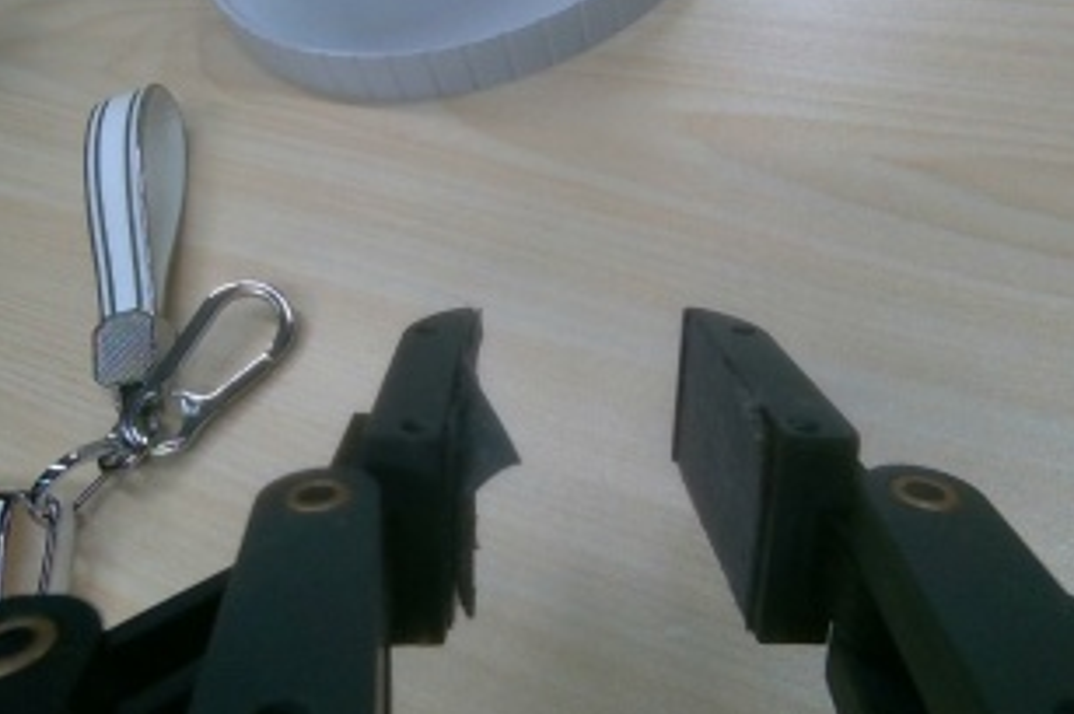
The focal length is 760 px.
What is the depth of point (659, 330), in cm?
15.9
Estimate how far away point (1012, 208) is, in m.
0.155
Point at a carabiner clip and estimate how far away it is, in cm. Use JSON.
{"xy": [159, 432], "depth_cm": 16.9}
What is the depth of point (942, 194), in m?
0.159
